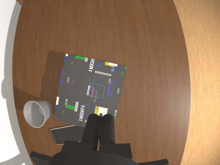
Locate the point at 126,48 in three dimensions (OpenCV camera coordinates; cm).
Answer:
(6.1, -12.6, 40.2)

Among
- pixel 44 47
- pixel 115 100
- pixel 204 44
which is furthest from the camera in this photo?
pixel 204 44

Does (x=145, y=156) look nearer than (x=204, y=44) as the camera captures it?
Yes

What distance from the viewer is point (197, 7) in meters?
1.164

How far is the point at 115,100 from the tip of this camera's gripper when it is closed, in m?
0.231

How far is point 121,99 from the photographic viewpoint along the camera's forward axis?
40.3 centimetres

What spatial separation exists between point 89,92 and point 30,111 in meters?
0.236

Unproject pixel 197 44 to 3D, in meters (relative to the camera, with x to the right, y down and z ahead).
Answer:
(1.190, -0.514, 1.154)

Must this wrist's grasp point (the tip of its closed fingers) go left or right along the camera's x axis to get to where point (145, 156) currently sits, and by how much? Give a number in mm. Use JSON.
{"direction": "right", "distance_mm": 169}

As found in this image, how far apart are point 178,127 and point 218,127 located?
189.1 centimetres

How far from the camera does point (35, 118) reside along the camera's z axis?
0.332m

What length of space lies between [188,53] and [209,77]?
53.2 cm

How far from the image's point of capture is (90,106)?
0.348 metres

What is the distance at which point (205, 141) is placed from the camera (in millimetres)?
1199

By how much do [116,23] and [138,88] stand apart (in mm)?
265

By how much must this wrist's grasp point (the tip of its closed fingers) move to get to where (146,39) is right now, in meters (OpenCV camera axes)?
(0.156, -0.215, 0.284)

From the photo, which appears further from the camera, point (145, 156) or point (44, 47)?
point (145, 156)

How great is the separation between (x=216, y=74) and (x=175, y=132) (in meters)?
1.587

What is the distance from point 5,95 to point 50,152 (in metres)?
0.406

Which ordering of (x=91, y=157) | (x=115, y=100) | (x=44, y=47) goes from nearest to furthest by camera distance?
(x=91, y=157)
(x=115, y=100)
(x=44, y=47)

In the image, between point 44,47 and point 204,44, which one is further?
point 204,44

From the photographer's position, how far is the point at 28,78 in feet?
1.232

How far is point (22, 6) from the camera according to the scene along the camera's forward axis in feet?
1.188

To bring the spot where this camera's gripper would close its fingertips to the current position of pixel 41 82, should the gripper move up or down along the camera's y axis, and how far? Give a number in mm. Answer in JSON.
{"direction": "up", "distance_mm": 44}

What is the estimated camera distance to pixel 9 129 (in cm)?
41.3

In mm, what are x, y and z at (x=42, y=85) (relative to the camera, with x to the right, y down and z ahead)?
(-262, 11, 381)

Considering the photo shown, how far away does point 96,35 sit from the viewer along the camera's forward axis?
15.50 inches
